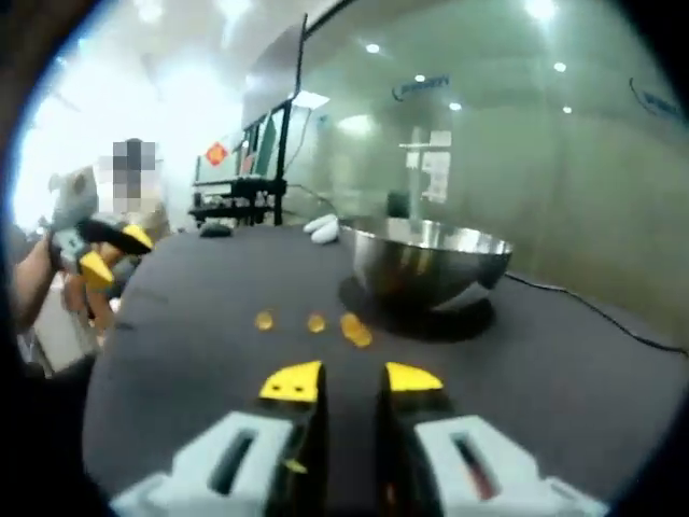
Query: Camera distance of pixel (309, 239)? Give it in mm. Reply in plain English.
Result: Roughly 561 mm.
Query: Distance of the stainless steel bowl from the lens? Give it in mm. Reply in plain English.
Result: The depth is 155 mm.
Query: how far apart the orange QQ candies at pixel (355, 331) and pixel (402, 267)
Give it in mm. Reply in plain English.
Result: Estimated: 72 mm.
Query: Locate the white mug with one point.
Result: The camera can't see the white mug from here.
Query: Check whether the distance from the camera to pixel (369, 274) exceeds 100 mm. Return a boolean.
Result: True
